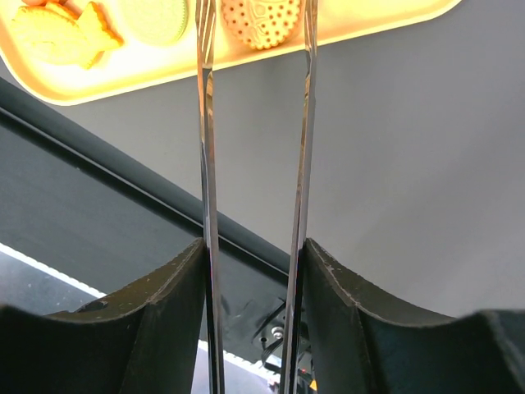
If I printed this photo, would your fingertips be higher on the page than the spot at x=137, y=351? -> yes
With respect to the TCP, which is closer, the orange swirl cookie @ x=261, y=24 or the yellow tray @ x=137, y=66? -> the orange swirl cookie
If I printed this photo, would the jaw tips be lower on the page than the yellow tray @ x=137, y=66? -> yes
